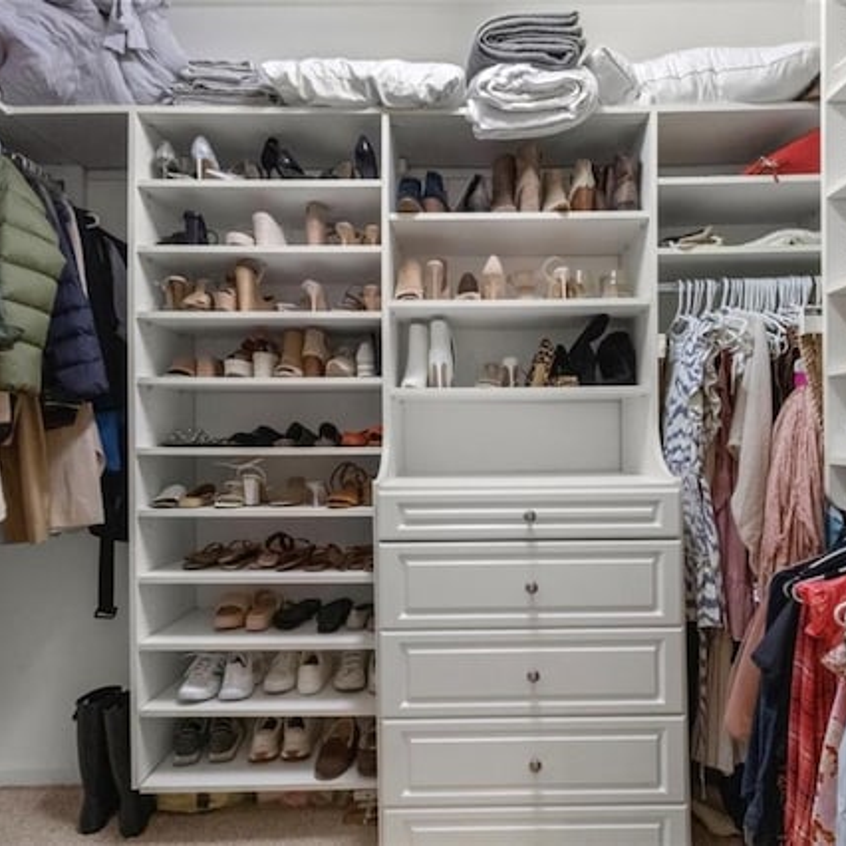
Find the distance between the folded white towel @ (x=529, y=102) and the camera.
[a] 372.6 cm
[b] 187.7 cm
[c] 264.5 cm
[b] 187.7 cm
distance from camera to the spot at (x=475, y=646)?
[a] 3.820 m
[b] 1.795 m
[b] 1.795 m
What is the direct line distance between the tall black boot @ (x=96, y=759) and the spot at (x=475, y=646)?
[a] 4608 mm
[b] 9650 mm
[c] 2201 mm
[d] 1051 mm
[d] 1051 mm
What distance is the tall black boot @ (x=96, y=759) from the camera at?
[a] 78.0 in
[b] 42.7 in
[a] 78.0 in
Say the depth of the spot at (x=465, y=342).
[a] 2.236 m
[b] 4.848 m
[a] 2.236 m
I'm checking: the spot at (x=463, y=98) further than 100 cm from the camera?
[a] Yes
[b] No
[a] Yes
